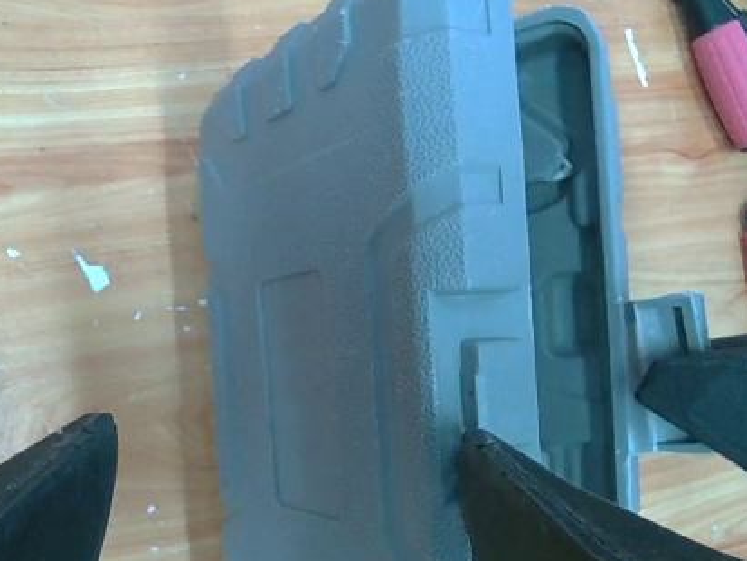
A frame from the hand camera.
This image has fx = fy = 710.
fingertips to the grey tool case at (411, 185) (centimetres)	6
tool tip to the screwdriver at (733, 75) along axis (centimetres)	21
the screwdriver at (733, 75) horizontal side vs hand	right
